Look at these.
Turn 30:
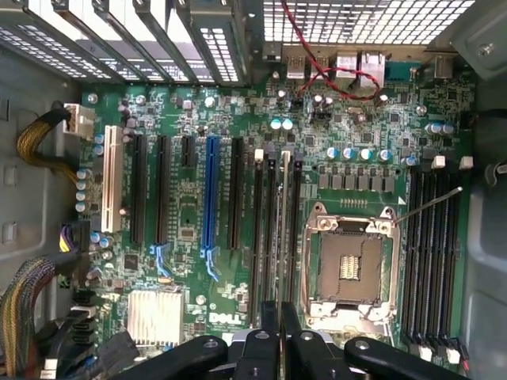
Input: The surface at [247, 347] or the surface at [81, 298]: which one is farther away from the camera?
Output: The surface at [81, 298].
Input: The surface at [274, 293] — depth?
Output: 26 cm.
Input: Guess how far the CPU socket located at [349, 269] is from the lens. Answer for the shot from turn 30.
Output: 26 cm.
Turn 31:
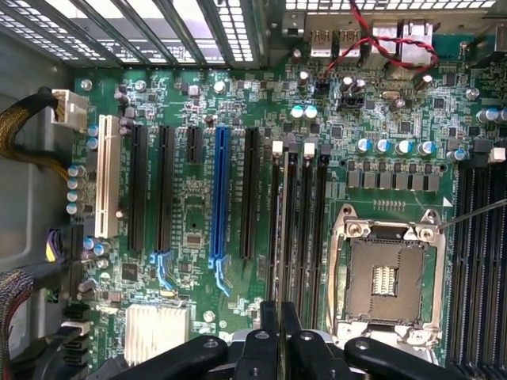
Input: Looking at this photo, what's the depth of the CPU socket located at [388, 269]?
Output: 21 cm.
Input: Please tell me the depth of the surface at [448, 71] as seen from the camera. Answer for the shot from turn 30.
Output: 22 cm.
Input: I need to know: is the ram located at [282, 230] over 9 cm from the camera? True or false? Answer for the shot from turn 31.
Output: True.
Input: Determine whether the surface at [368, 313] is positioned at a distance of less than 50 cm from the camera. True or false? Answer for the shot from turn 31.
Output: True.
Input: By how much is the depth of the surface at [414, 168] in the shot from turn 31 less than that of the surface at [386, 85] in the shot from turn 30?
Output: 4 cm.
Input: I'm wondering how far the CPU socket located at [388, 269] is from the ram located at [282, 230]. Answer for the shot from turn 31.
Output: 8 cm.
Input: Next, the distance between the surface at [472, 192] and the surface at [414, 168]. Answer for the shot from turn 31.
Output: 4 cm.
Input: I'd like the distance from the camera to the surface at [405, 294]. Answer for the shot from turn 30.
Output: 25 cm.
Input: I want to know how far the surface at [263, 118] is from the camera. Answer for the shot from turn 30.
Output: 26 cm.
